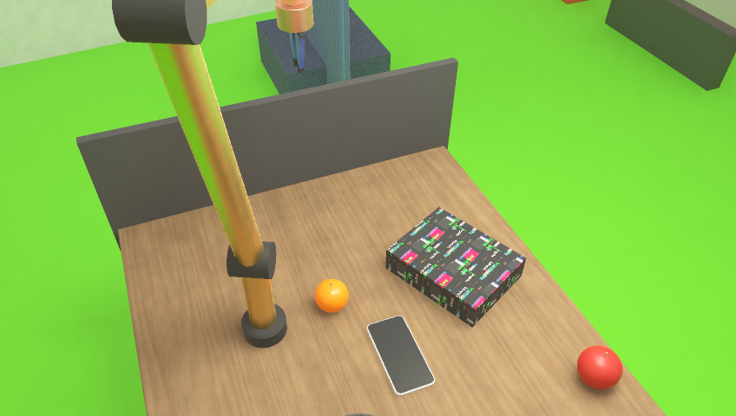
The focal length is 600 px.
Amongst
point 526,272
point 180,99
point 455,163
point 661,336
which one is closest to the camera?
point 180,99

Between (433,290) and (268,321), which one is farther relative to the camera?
(433,290)

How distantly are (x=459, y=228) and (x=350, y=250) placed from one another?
22.1 cm

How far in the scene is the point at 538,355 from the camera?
1028 mm

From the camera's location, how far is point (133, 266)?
3.831 feet

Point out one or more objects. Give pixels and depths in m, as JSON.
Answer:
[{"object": "box", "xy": [455, 265], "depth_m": 1.104}, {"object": "phone", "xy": [400, 355], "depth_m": 1.017}]

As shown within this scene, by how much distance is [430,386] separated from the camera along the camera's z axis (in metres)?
0.982

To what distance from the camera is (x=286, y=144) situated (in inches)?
49.87

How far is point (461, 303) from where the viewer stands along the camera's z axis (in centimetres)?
105.4

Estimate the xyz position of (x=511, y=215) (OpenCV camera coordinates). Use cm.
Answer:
(53.2, 2.7, 223.1)

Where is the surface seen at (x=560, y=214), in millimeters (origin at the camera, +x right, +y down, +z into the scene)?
(714, 24, 2236)

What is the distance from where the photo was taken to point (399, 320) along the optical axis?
3.509ft

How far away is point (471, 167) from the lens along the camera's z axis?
2431 mm

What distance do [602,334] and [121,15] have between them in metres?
1.721

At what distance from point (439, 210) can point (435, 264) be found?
147 millimetres

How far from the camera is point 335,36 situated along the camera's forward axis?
7.769ft

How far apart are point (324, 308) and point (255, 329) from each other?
4.91 inches

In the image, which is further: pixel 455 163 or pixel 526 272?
pixel 455 163
